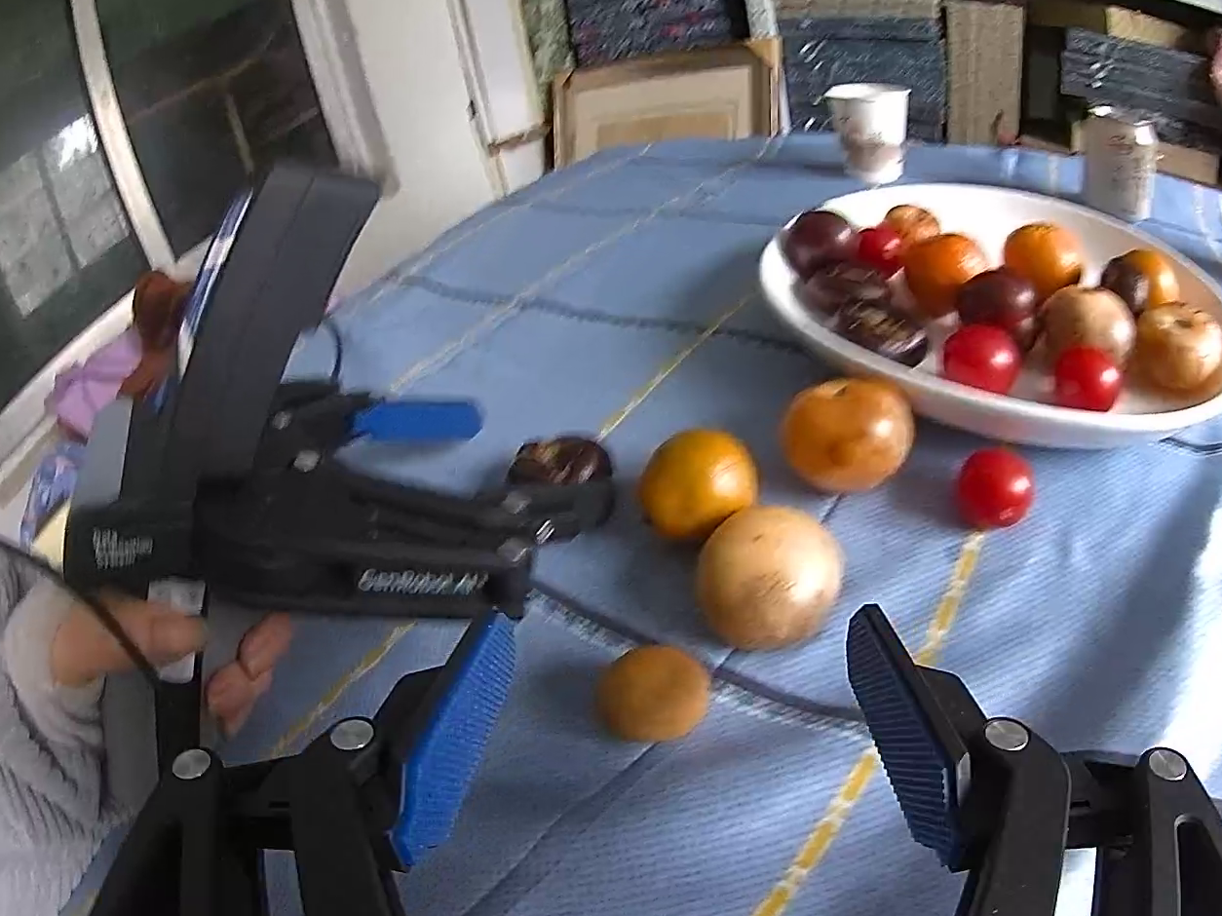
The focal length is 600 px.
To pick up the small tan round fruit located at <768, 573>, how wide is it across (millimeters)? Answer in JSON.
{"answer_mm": 41}
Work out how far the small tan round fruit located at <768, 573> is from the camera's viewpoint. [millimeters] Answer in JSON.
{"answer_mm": 159}
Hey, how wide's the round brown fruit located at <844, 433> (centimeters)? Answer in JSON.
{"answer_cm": 4.6}
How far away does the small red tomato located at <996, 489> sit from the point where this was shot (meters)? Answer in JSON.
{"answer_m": 0.177}
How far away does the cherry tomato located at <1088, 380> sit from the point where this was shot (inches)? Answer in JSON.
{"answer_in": 7.4}
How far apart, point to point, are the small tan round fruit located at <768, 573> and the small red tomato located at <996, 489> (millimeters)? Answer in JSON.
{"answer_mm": 84}
